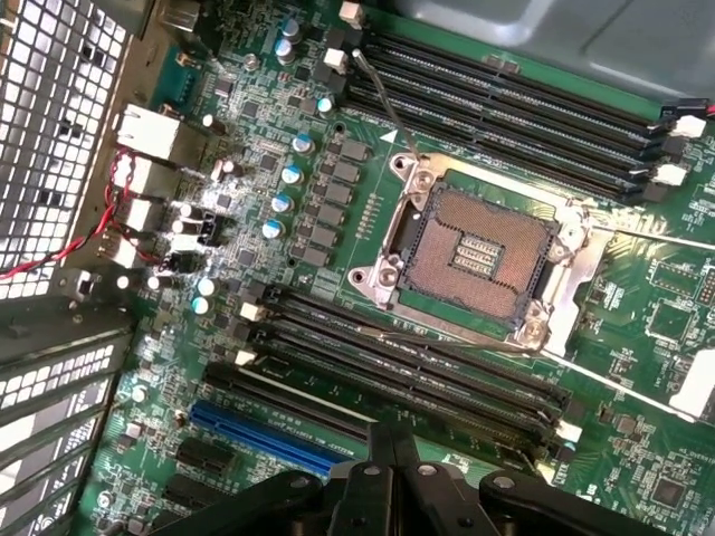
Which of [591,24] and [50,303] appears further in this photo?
[50,303]

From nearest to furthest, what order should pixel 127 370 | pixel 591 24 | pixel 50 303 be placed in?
pixel 591 24 → pixel 50 303 → pixel 127 370

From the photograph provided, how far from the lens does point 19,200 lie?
0.151 meters

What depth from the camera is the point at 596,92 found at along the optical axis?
193mm

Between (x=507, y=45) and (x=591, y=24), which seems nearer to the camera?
(x=591, y=24)

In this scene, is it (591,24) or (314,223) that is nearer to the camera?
(591,24)

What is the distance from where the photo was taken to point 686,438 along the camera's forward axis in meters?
0.198

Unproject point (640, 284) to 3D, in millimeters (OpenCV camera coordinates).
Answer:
(128, 5, 197)

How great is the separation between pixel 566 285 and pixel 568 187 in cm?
4.5

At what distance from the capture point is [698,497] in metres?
0.198

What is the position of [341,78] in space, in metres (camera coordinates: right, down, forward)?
(-0.006, -0.082, 0.185)

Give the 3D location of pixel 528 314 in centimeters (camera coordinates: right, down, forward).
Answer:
(7.8, 1.9, 20.0)

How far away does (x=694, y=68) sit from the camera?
0.166 metres

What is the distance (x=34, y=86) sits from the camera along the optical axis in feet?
0.464

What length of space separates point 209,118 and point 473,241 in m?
0.132

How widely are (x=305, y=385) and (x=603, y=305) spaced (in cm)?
13.9

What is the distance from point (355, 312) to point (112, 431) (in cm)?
14.0

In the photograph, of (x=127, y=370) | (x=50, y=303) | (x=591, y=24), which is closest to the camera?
(x=591, y=24)

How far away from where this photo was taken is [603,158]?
192 mm

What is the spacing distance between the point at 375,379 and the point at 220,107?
14.8 cm

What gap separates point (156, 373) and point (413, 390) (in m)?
0.127

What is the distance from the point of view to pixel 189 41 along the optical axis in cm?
19.6

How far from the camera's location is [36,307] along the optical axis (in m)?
0.176
